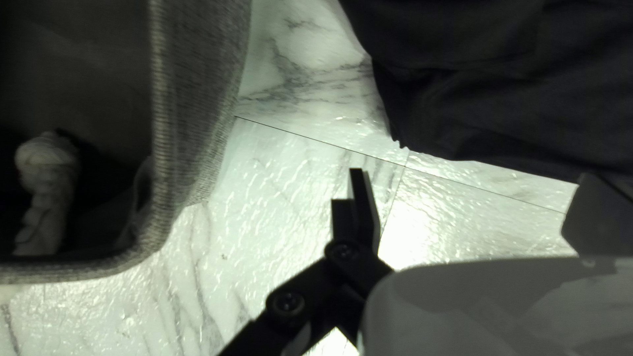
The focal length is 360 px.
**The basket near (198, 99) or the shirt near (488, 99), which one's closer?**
The basket

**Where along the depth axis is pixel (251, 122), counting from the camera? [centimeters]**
Approximately 24.2 cm

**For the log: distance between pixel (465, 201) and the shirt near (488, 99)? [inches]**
Approximately 3.1 in

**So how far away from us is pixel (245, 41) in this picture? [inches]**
Approximately 7.0 in

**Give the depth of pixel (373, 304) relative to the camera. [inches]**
Approximately 2.9 in

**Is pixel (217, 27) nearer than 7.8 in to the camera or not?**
Yes

